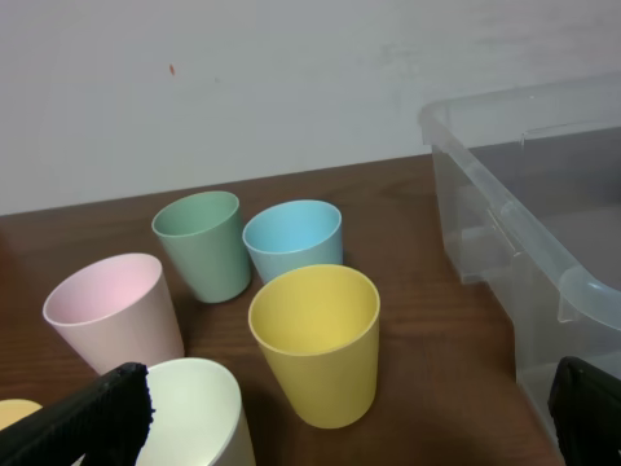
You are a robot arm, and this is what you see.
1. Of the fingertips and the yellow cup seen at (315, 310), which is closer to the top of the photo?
the yellow cup seen at (315, 310)
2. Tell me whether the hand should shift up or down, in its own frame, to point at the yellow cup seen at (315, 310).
down
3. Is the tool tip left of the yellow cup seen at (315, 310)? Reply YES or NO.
NO
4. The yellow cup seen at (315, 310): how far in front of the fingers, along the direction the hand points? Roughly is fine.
16 centimeters
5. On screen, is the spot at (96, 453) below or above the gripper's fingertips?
below
